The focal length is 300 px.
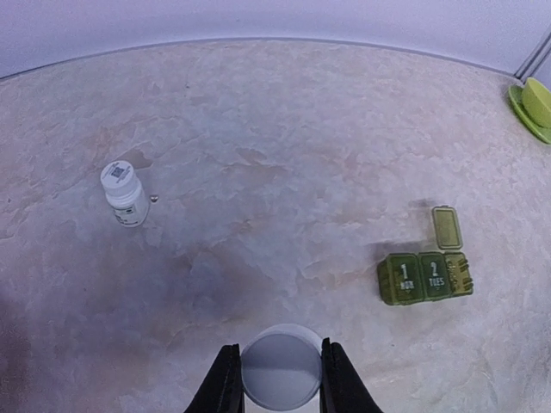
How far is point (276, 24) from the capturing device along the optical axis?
39.4 centimetres

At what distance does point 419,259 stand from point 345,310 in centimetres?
7.2

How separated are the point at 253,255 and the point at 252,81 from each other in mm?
206

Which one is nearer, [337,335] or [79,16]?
[337,335]

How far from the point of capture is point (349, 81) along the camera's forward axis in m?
0.357

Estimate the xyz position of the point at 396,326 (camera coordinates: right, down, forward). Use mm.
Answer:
(97, 96, 220)

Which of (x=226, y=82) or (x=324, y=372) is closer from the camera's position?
(x=324, y=372)

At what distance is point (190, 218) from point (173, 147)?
3.02 inches

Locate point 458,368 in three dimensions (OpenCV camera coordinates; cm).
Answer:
(15.8, 14.1, 20.6)

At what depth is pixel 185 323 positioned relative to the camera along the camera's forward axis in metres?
0.200

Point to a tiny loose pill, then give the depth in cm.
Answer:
[153, 199], 24.2 cm

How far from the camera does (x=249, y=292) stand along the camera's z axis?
0.714ft

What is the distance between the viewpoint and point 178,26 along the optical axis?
14.20 inches

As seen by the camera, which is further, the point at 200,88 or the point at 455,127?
the point at 455,127

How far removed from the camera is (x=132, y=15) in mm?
322

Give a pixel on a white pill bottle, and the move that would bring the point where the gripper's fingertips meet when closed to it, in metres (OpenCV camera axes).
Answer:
[281,378], offset (0.000, 0.002, -0.011)

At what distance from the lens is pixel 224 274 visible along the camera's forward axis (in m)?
0.222

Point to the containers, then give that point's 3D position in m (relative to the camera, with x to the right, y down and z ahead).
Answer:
[424, 277], at (0.116, 0.055, 0.216)

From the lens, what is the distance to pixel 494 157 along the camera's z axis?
0.343 metres

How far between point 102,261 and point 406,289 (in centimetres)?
23.6
